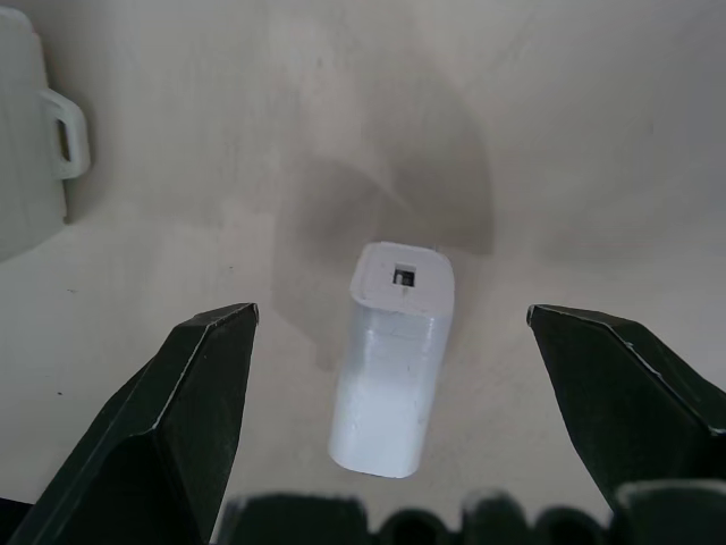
> distance camera point <470, 99>
Report lengths in inches.
Approximately 4.1 in
> Can you tell how far point <213, 25> is from the camera (inches)?
Approximately 4.1 in
> What is the true 3D distance from point <470, 99> to point <226, 201> (inches)?
Approximately 2.7 in
> Is point <354, 395> set back farther from the camera than point <655, 428>? Write 1 for yes and 0 for no.
1
> At what distance from the camera does point <226, 201> appear (inches)?
Approximately 4.9 in
